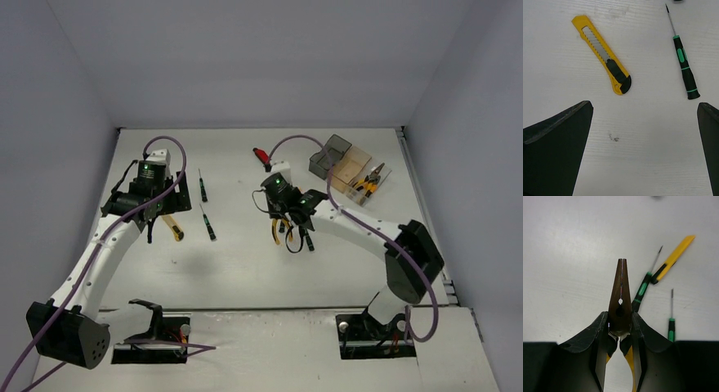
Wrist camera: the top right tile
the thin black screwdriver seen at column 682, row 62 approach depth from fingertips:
0.139 m.
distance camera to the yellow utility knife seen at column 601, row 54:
0.306 m.
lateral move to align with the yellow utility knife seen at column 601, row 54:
Left: 0.068 m.
